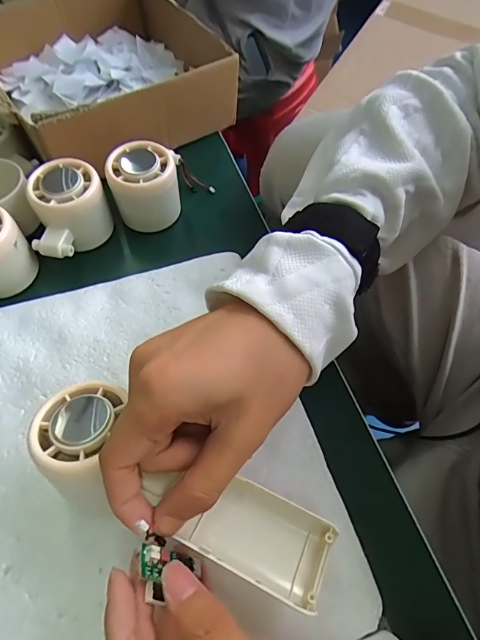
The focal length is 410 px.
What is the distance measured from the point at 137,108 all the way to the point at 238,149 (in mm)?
672

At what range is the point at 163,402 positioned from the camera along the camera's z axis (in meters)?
0.173

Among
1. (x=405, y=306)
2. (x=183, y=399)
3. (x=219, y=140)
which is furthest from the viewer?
(x=219, y=140)

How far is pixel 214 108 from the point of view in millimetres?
402

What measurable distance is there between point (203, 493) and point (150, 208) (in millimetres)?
237

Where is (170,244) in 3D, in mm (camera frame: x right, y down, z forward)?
(-64, -69, 372)

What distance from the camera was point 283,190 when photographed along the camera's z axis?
334mm

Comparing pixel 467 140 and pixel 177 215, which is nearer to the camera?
pixel 467 140

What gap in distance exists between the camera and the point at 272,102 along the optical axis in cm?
88.3

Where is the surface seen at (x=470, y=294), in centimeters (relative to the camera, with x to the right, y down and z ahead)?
(19.9, -2.2, 35.1)

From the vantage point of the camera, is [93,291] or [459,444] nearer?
[93,291]

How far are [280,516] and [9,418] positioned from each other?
191 millimetres

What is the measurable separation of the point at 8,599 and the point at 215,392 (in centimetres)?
17.5

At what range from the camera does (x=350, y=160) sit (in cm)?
23.6

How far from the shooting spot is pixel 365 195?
0.229 meters

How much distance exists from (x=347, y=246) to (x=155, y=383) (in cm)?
12.1

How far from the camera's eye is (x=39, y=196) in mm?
312

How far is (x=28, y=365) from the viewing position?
293mm

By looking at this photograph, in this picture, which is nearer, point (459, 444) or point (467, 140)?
point (467, 140)

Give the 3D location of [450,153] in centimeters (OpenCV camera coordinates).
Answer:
(12.8, -10.1, 24.8)

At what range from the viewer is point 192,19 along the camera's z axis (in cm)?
40.7

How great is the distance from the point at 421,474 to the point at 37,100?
0.520m

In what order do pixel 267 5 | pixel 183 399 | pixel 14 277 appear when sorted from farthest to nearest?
pixel 267 5, pixel 14 277, pixel 183 399
